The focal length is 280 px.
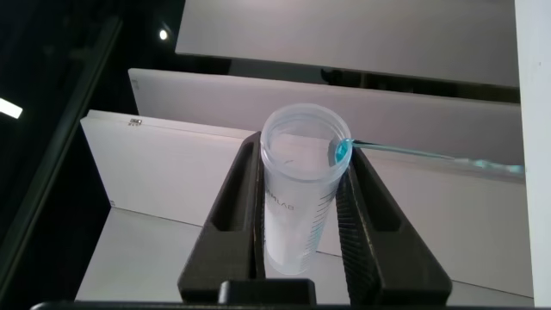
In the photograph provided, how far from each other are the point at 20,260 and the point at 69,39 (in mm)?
2035

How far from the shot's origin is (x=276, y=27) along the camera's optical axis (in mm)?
1424

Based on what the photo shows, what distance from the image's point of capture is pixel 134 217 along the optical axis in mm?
1204

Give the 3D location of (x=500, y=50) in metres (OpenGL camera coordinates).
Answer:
(1.042, 0.470, -1.248)

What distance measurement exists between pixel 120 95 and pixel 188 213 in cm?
161.2

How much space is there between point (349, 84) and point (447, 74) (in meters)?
0.442

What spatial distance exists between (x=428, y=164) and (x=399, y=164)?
75 millimetres

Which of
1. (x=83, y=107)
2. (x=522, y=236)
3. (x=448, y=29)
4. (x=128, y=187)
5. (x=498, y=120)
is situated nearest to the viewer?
(x=522, y=236)

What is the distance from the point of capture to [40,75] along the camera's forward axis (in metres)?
2.087

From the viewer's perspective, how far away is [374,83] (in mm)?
1366

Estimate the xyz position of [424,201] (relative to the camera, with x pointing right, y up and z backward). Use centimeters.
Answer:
(44.1, -13.4, -79.1)

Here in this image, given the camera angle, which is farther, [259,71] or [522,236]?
[259,71]

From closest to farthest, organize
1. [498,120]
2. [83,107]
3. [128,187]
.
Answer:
1. [498,120]
2. [128,187]
3. [83,107]

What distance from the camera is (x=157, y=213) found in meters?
1.180

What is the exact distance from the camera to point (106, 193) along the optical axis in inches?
47.91

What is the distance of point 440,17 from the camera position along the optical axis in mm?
1299

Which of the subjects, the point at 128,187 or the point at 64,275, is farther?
the point at 64,275

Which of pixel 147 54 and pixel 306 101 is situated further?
pixel 147 54

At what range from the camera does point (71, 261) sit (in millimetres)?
2370

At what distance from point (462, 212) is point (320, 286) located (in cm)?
49.3

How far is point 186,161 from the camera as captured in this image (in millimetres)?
952

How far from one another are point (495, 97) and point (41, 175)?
9.961 ft

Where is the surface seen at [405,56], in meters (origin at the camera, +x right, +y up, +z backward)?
(0.641, 0.466, -1.318)
